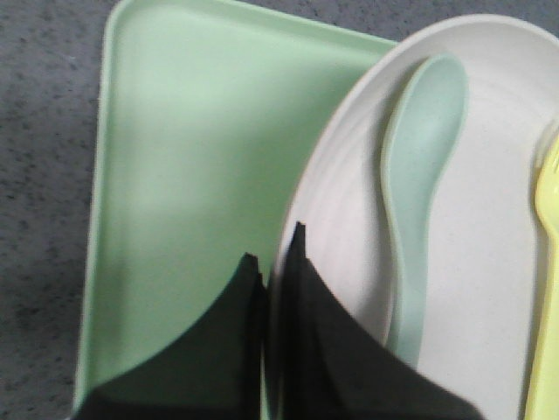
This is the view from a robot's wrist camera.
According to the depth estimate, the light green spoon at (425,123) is 0.172 metres from the camera.
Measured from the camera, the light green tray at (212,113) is 0.221 metres away.
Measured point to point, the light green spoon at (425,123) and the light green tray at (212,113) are 0.106 metres apart.
